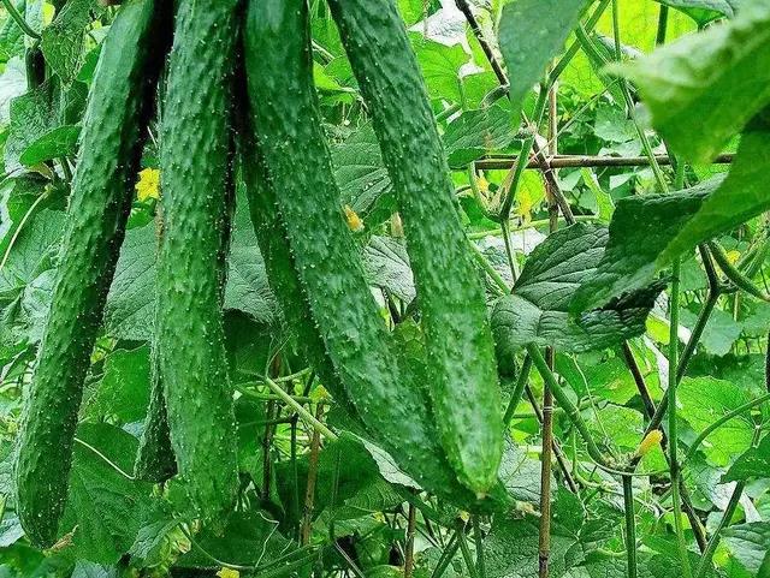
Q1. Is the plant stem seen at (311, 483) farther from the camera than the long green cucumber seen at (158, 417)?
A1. yes

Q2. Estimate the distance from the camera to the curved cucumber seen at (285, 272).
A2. around 86.5 cm

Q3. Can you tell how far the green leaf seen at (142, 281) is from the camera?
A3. around 108.9 cm

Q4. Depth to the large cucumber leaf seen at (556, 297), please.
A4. around 94.7 cm

